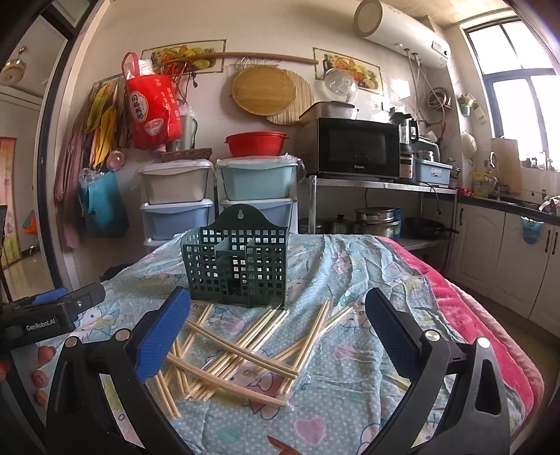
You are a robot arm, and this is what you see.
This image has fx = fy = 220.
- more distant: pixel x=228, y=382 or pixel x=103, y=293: pixel x=228, y=382
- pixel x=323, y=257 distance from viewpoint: 21.4 inches
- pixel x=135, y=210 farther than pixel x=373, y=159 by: 8.1 inches
